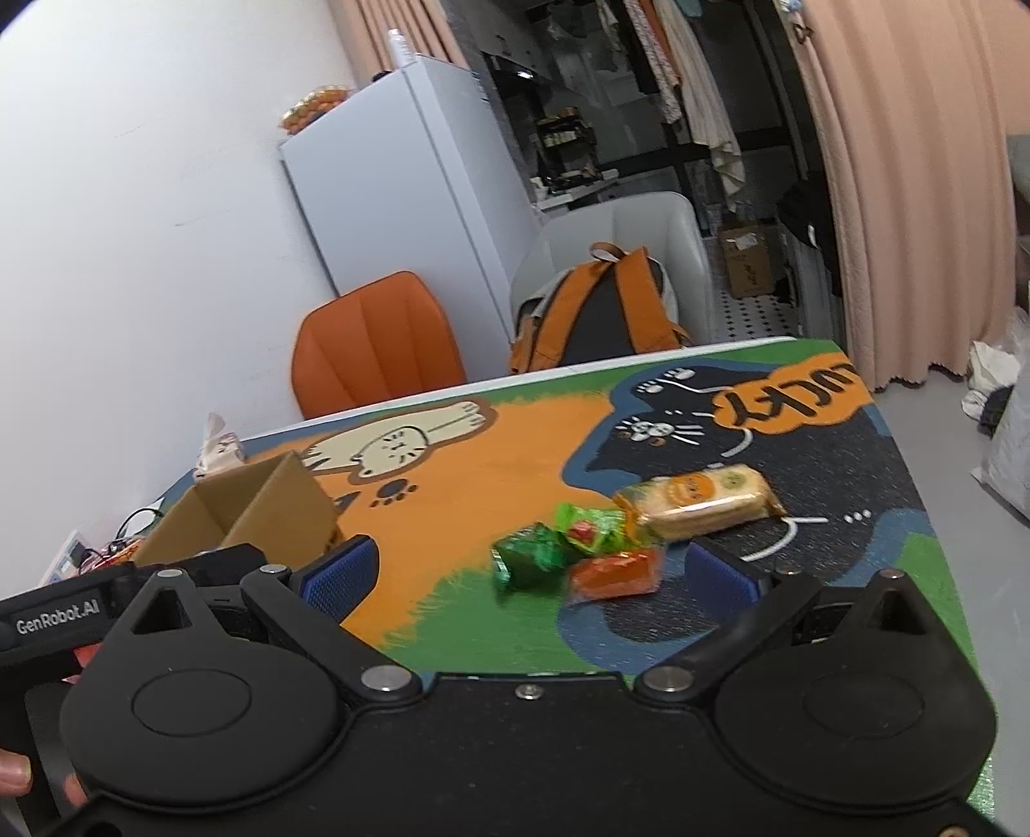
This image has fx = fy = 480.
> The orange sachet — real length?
~2.1 inches.
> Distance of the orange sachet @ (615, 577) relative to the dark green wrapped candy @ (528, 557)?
~2.1 inches.
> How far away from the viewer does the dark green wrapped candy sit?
~11.1 inches.
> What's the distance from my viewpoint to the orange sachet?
~10.1 inches.
